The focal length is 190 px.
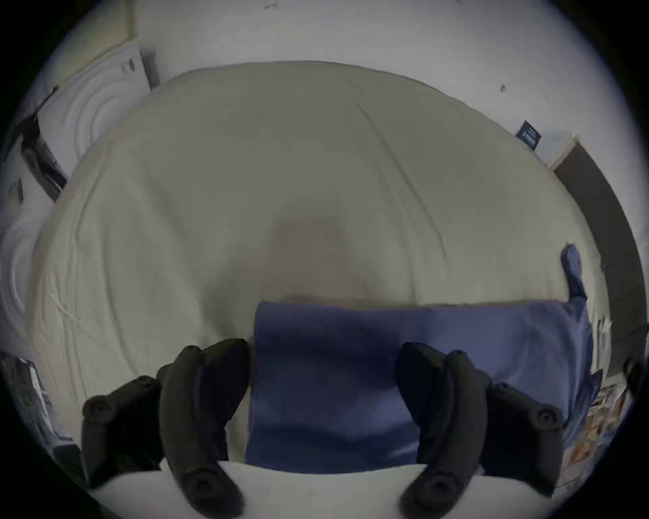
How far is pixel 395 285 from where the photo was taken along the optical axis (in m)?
0.128

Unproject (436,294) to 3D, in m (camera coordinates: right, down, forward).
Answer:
(0.084, 0.026, 0.128)

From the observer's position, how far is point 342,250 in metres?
0.134

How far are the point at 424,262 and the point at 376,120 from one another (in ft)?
0.648

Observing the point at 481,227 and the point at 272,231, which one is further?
the point at 481,227

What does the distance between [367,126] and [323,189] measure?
0.418ft

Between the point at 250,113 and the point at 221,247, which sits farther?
the point at 250,113

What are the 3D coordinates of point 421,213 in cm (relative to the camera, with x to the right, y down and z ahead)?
(8.6, -4.2, 15.6)

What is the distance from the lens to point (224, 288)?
117 mm

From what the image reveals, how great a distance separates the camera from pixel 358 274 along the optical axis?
0.423 feet

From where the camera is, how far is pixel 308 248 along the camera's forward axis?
0.133 metres

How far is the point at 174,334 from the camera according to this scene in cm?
10.1

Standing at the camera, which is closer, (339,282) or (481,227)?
(339,282)

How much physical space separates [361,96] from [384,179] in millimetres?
192

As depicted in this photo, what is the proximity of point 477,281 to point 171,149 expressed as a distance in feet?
1.222

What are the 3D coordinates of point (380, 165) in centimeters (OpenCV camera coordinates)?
(5.6, -9.7, 17.5)

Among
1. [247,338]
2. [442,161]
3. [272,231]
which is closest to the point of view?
[247,338]

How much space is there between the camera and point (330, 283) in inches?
4.91

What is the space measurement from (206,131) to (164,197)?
0.369 feet

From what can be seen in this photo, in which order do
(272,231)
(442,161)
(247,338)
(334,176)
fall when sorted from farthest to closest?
1. (442,161)
2. (334,176)
3. (272,231)
4. (247,338)

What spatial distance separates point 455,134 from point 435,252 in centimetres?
25.4

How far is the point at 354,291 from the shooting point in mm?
124

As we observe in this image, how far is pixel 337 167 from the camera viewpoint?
0.166m
